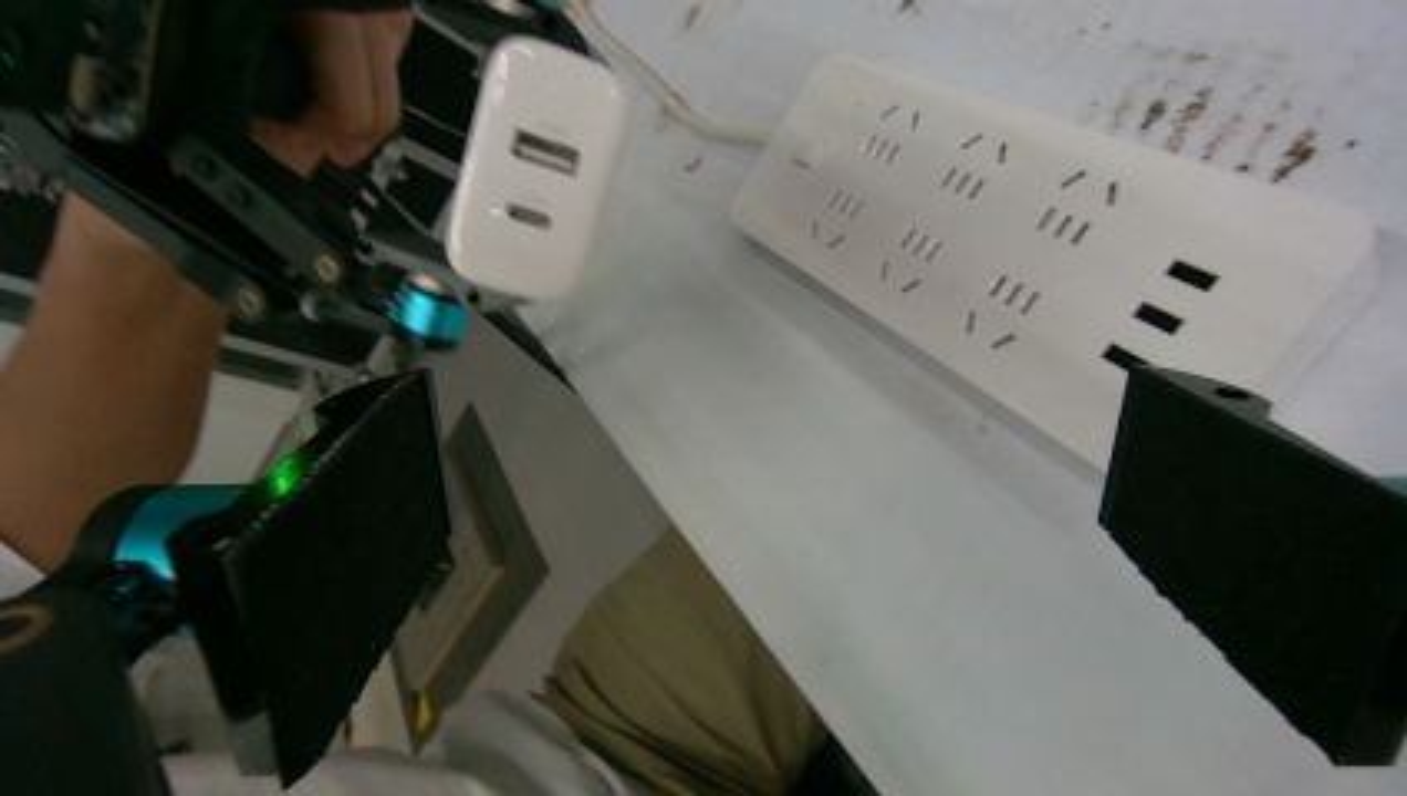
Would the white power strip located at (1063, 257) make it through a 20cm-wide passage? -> Yep.
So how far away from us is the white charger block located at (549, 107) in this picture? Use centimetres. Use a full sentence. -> The white charger block located at (549, 107) sits 12.8cm from the camera.
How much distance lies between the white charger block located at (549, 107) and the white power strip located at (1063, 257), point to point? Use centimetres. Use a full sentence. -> The estimated distance from the white power strip located at (1063, 257) to the white charger block located at (549, 107) is 16.7cm.
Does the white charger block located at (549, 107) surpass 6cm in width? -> Nope.
